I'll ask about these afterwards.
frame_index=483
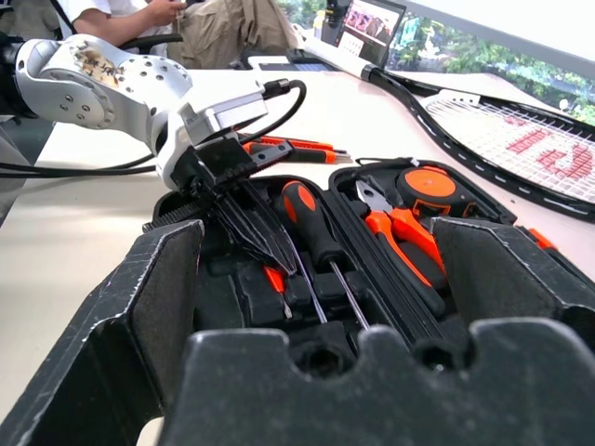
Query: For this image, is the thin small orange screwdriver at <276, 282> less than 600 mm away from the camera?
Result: Yes.
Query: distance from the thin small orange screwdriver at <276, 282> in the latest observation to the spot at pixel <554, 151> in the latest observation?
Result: Roughly 417 mm.
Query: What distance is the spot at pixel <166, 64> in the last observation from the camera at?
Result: It's about 274 mm away.
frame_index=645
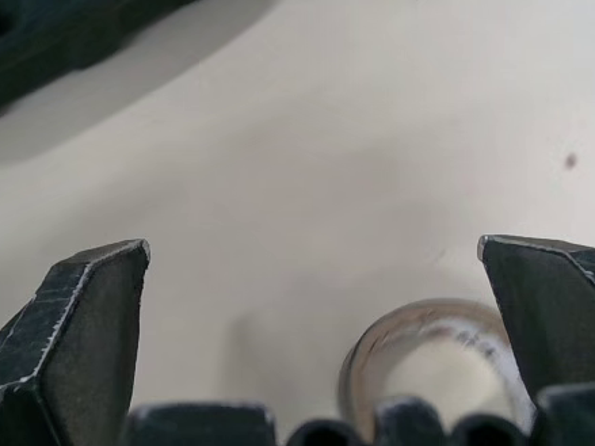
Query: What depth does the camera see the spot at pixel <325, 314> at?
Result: It's roughly 139 mm from the lens.
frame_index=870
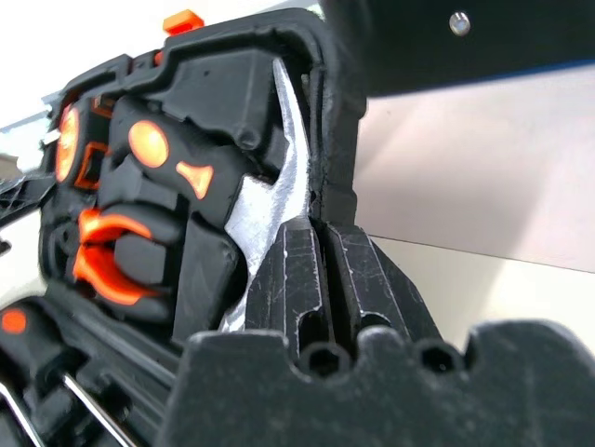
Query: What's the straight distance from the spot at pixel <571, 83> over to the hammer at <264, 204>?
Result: Approximately 217 mm.
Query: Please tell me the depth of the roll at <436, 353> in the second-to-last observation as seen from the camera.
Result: I'd estimate 135 mm.
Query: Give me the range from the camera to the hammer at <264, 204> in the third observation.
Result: Approximately 117 mm.
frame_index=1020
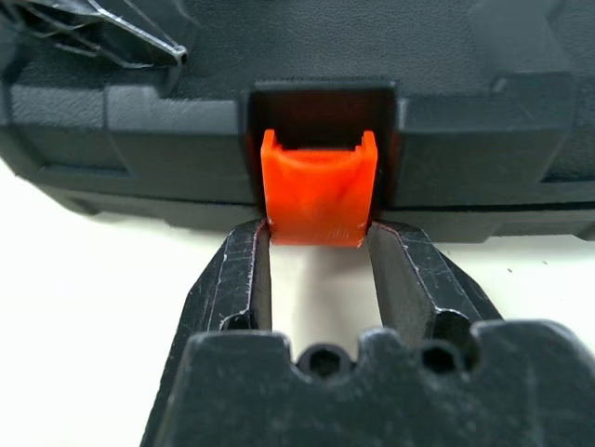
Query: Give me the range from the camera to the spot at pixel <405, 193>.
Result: Approximately 89 mm.
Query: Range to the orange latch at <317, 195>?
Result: The orange latch at <317, 195> sits about 90 mm away.
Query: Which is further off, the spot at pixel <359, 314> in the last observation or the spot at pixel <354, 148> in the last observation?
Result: The more distant is the spot at pixel <359, 314> in the last observation.
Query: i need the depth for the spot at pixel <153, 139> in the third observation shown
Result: 148 mm.
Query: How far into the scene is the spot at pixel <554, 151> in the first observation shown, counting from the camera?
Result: Maybe 452 mm.
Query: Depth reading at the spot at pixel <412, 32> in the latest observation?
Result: Somewhere near 90 mm.
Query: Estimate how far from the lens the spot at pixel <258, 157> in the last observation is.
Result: Roughly 90 mm.
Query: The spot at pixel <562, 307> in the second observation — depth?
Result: Around 79 mm.
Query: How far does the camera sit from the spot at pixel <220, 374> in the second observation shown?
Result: The depth is 129 mm.
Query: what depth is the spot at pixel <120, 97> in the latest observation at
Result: The depth is 85 mm.
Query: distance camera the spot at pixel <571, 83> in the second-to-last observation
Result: Approximately 218 mm.
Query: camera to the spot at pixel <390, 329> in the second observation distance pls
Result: I'd estimate 136 mm.
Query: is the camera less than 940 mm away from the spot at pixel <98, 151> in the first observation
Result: Yes.
